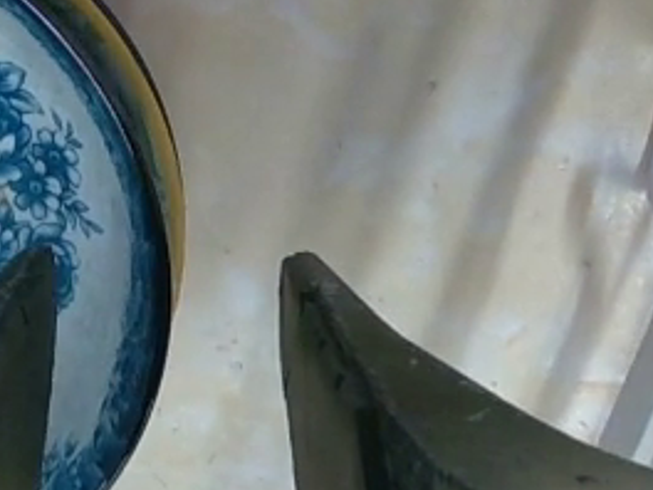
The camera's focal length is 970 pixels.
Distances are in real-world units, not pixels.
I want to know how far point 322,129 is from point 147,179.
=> About 8.9 cm.
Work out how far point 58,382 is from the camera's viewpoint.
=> About 17.4 cm.
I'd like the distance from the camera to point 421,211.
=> About 22.6 cm.
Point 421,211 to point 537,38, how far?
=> About 4.5 cm.
